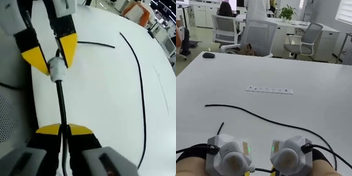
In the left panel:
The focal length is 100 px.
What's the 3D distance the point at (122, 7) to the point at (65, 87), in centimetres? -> 463.3
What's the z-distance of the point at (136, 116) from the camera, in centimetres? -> 27.3
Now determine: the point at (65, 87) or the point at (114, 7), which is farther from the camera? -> point at (114, 7)
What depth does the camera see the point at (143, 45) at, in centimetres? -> 51.2
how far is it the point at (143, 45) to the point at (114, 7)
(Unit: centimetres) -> 443.5
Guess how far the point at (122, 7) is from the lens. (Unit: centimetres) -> 302.1
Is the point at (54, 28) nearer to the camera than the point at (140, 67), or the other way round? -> point at (54, 28)
